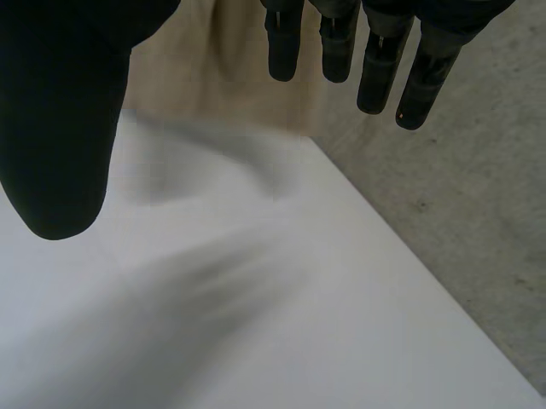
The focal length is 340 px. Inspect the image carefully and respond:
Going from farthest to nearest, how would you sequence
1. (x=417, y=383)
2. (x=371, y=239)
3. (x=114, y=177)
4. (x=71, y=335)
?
1. (x=371, y=239)
2. (x=417, y=383)
3. (x=114, y=177)
4. (x=71, y=335)

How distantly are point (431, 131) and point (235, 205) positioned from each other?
415 millimetres

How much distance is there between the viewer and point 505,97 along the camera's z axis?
545mm

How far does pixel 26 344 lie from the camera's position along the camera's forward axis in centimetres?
21.1

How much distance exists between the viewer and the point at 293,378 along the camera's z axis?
29.5cm

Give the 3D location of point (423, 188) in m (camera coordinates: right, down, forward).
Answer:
(0.293, -0.025, 0.639)

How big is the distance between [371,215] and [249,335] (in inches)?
17.30

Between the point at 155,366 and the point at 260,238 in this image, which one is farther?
the point at 260,238

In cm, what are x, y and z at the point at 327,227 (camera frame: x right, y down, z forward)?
(8.9, 4.0, 52.6)

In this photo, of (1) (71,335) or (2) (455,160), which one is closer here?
(1) (71,335)

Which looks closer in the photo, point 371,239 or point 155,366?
point 155,366

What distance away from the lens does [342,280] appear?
1.463 feet

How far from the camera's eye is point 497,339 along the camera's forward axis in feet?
1.98

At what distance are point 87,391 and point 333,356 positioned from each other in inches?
8.93

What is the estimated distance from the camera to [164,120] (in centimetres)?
45.3

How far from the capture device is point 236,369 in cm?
27.2

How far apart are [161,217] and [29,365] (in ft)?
0.53

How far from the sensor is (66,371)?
8.34 inches

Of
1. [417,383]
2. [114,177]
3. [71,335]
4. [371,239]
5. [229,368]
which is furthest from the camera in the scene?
[371,239]

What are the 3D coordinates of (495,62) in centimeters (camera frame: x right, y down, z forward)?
(37.0, -22.9, 54.7)

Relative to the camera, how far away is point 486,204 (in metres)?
0.58

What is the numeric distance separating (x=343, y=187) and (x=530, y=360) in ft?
1.45

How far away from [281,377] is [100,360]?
0.482ft
